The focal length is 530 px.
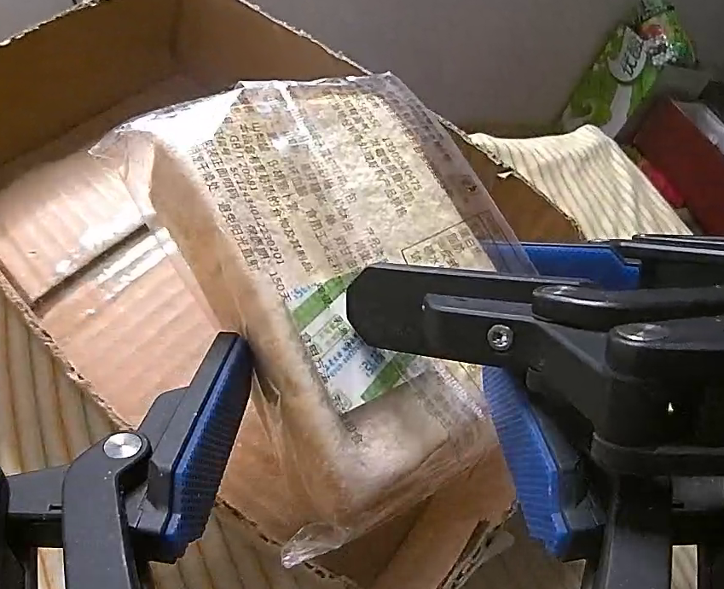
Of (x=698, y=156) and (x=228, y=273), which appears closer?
(x=228, y=273)

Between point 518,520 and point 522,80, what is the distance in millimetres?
706

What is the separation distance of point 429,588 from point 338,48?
0.58m

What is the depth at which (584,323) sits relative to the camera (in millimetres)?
78

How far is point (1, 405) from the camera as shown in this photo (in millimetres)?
158

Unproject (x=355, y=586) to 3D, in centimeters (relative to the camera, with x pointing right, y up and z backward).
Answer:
(-0.2, -6.9, -11.0)

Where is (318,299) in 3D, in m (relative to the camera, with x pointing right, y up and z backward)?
(-0.009, -0.001, -0.114)

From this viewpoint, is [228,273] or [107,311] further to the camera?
[107,311]

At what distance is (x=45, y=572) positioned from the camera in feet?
0.44

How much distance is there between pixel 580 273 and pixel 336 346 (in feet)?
0.25

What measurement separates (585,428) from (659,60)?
761 mm

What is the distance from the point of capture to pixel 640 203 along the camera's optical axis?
0.33m

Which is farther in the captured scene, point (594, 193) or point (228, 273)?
point (594, 193)

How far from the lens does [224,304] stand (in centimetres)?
11.8

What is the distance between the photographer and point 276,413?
12.0 centimetres

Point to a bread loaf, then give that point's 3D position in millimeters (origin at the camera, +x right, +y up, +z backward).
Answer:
[312, 272], at (-11, 5, -115)

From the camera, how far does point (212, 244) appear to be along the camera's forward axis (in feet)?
0.37

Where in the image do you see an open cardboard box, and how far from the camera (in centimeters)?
[56,119], 21.8 centimeters

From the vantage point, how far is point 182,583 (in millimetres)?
150
